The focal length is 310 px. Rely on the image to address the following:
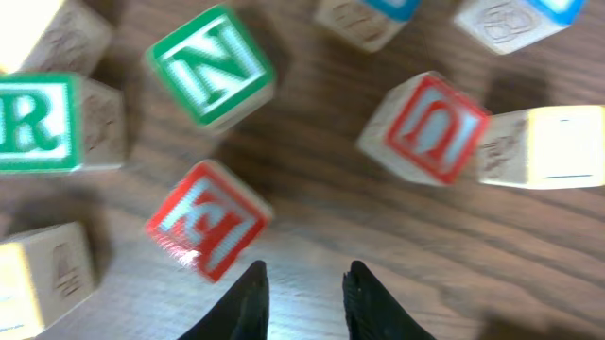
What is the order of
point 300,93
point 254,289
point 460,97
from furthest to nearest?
point 300,93, point 460,97, point 254,289

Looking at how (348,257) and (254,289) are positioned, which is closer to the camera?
(254,289)

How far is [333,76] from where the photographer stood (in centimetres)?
13.1

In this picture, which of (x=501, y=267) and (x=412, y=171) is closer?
(x=412, y=171)

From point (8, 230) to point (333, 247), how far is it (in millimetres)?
131

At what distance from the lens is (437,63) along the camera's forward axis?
0.14 meters

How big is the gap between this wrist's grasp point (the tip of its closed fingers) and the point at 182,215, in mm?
43

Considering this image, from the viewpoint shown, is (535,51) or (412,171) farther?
(535,51)

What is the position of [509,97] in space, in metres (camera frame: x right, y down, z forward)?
(0.094, -0.033, 0.139)

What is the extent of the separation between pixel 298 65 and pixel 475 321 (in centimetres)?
14.3

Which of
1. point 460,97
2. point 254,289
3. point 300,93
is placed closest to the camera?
point 254,289

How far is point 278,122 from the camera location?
5.10 inches

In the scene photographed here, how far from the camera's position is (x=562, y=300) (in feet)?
0.48

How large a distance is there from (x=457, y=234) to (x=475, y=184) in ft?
0.08

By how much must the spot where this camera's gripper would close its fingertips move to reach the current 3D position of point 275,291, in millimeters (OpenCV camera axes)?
(-12, 19, 37)

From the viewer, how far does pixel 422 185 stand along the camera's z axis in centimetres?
13.7

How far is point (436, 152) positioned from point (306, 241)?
0.210 feet

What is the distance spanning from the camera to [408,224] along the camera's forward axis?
0.14 m

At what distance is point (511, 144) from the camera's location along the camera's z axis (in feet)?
0.39

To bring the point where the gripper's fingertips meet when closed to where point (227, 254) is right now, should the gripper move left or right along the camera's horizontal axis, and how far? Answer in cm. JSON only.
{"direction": "left", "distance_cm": 2.4}

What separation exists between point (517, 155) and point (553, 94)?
0.171 ft

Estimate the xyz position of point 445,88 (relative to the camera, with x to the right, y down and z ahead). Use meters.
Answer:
(0.048, -0.028, 0.105)

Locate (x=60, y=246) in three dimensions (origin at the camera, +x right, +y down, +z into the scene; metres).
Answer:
(-0.088, 0.028, 0.109)

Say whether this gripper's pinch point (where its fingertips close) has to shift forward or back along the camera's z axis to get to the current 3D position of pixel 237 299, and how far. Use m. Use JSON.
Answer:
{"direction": "back", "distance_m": 0.024}

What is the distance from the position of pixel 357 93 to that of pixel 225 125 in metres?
0.06

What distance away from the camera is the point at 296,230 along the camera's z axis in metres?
0.13

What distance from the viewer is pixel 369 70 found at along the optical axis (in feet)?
0.43
